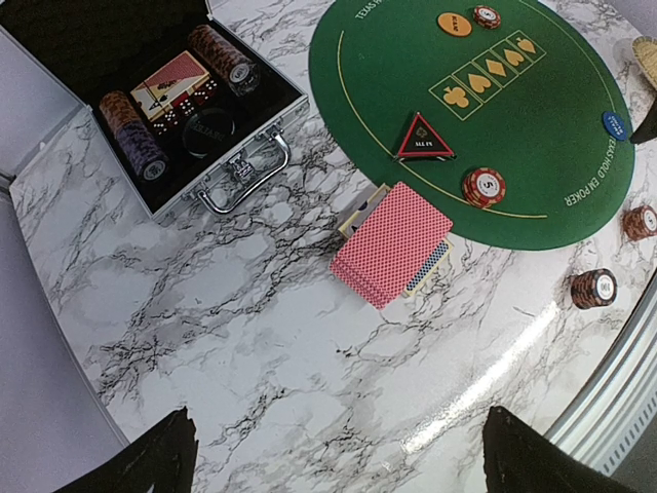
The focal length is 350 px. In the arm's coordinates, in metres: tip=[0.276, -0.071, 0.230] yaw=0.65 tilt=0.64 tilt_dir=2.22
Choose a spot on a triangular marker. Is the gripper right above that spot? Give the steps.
Triangular marker: at (423, 143)
Spot straight below the gripper: (338, 362)
Gap right in the image ~ 0.093 m
Gap up in the image ~ 0.218 m
Image right, in the arm's axes = (cos(yaw), sin(yaw)) = (cos(0.65), sin(0.65)) = (0.796, 0.605)
Image up, in the arm's axes = (-sin(yaw), cos(yaw)) = (-0.605, 0.796)
Move = gap right * image right + gap up * image up = 0.093 * (0.796, 0.605) + 0.218 * (-0.605, 0.796) = (-0.058, 0.230) m
Target = tip + move = (0.276, -0.071) + (-0.058, 0.230) = (0.218, 0.159) m
Distance to move = sqrt((-0.058)**2 + 0.230**2) = 0.237 m
Lined up (within 0.02 m)? 0.237 >= 0.02, so no
